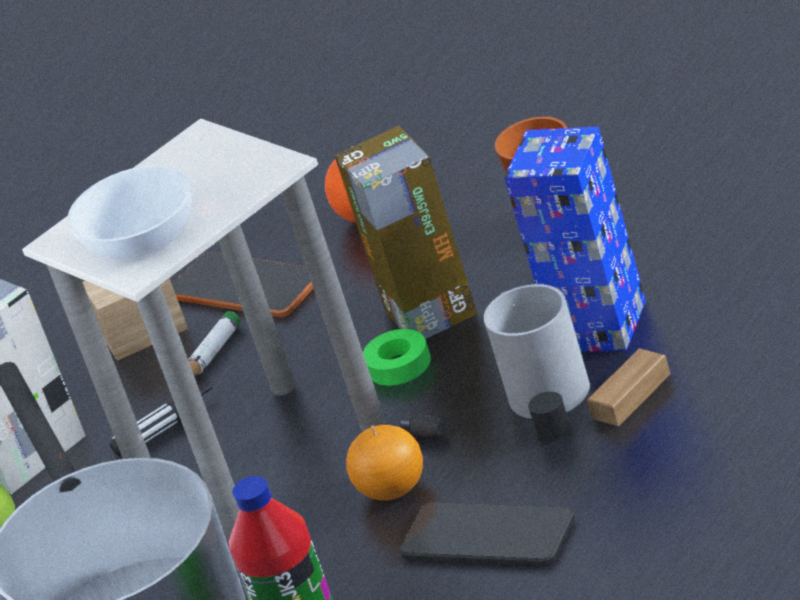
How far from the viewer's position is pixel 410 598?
9.240 ft

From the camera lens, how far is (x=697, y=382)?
116.42 inches

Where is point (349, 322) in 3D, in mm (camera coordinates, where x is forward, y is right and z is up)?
(2960, -45, -20)

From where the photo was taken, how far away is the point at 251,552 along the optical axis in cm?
271.8

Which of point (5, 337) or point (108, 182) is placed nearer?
point (108, 182)

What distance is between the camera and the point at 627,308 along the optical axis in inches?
119.26

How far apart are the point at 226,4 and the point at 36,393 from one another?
32.14 inches

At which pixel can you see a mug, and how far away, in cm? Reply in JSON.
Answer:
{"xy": [536, 346], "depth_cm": 292.7}

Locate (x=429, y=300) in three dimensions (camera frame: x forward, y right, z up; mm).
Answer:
(3104, 28, 0)

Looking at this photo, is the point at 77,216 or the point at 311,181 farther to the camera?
the point at 311,181

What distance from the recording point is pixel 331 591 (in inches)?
112.28

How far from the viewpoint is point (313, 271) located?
292.2cm

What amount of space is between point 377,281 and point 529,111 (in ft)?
1.15

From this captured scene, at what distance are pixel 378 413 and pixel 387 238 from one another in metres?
0.17

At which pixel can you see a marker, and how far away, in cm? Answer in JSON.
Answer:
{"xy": [213, 342], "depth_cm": 318.4}

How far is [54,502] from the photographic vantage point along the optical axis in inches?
113.96

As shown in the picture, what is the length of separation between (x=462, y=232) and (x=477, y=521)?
0.47m

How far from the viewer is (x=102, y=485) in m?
2.90
